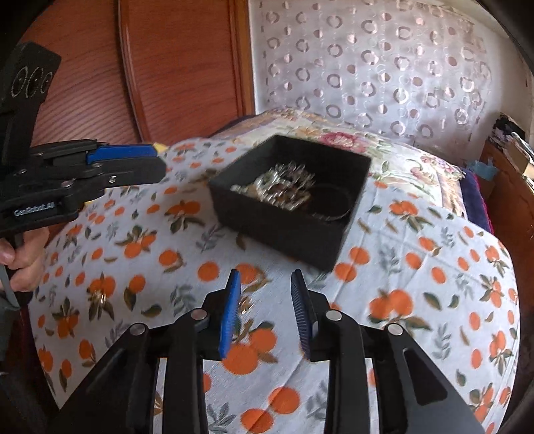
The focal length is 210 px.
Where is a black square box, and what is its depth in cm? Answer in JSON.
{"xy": [276, 227], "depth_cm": 16.4}
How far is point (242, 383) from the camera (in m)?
0.109
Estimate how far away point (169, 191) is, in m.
0.273
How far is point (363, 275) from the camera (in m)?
0.164
